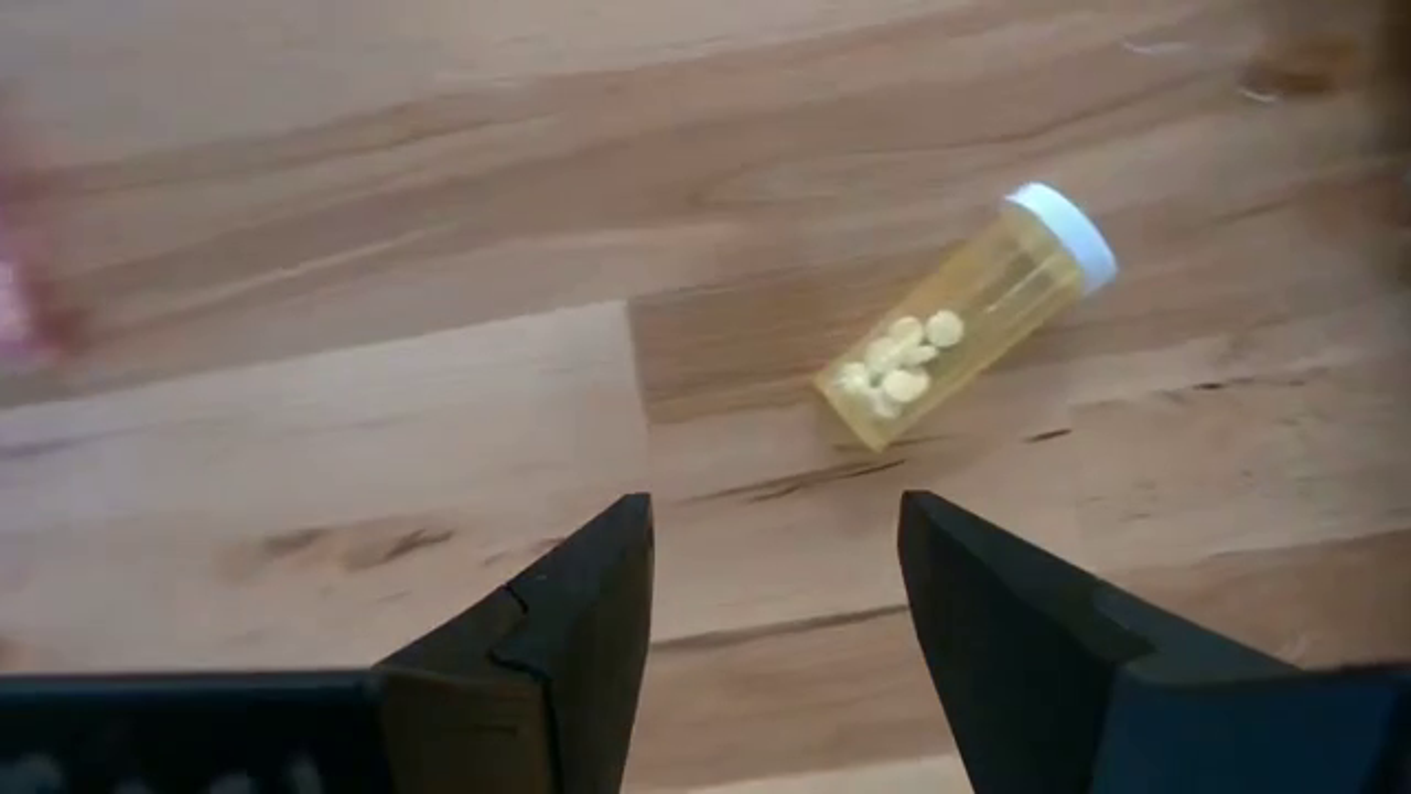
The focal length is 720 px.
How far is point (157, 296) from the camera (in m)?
0.18
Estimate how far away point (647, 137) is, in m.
0.17
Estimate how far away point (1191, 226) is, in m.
0.17
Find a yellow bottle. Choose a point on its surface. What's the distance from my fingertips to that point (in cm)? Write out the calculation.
Where the fingertips would meet: at (788, 521), depth ≈ 10.9 cm
Yellow bottle: at (966, 314), depth ≈ 16.8 cm
Forward = object depth - fingertip depth = 16.8 - 10.9 = 5.9 cm
Right of the fingertips ≈ 4.8 cm
Down from the fingertips ≈ -3.8 cm
Total distance = √(forward² + right² + down²) = √(5.9² + 4.8² + (-3.8)²) = 8.5 cm
